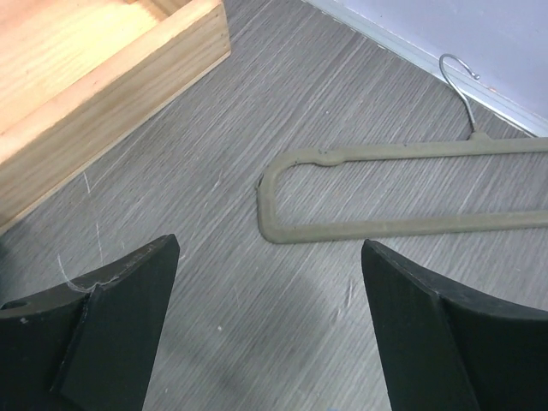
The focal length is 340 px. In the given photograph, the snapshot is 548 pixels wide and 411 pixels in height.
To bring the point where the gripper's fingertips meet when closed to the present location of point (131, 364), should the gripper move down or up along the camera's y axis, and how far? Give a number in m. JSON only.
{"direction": "down", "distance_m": 0.031}

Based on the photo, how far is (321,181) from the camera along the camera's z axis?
247 mm

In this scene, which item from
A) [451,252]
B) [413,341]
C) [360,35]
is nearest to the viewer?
[413,341]

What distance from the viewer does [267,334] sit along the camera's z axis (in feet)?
0.71

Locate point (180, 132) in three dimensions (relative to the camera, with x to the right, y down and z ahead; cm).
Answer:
(-7.2, -5.7, 25.7)

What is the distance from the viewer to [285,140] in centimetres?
25.6

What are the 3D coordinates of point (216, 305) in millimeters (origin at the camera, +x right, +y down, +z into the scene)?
(-38, 65, 220)

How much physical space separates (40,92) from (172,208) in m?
0.14

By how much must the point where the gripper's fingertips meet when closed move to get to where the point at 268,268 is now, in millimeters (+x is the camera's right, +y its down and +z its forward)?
(-2, 25, 79)

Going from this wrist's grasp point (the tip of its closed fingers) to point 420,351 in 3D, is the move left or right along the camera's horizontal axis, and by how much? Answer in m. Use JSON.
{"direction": "right", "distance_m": 0.042}

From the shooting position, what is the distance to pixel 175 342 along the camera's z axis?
0.21 meters

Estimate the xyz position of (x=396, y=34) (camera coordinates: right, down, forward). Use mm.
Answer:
(112, -158, 305)

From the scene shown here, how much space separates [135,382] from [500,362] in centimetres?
10.0

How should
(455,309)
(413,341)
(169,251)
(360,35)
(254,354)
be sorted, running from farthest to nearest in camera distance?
(360,35), (254,354), (169,251), (413,341), (455,309)

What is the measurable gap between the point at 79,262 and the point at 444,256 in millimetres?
251

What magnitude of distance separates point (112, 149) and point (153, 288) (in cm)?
16.9

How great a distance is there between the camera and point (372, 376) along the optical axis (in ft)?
0.69

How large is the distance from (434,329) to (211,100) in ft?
0.77

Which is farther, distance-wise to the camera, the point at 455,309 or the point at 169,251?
the point at 169,251

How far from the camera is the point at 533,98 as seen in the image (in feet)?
0.93

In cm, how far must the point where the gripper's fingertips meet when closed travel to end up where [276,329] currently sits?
9.2

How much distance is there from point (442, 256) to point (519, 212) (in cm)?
6.7

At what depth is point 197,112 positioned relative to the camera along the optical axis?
26.2 centimetres

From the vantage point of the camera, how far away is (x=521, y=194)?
9.70 inches

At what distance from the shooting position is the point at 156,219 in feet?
0.78
